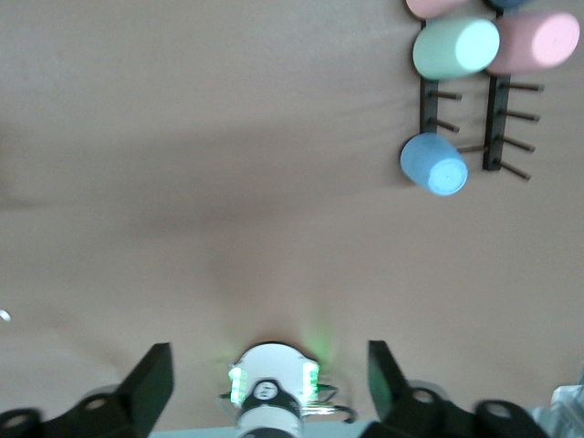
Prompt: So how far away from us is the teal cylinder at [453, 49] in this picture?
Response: The camera is 42 cm from the teal cylinder at [453, 49].

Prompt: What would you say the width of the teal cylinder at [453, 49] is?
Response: 7 cm, roughly.

